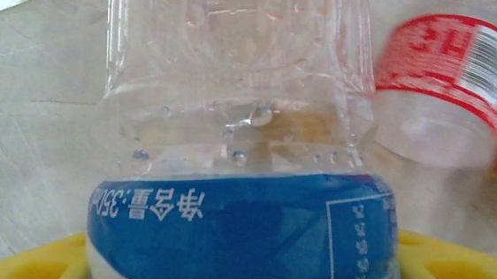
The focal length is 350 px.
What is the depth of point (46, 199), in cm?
15.0
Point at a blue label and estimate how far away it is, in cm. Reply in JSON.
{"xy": [287, 248], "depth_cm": 5.4}
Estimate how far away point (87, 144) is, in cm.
15.9
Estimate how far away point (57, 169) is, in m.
0.154
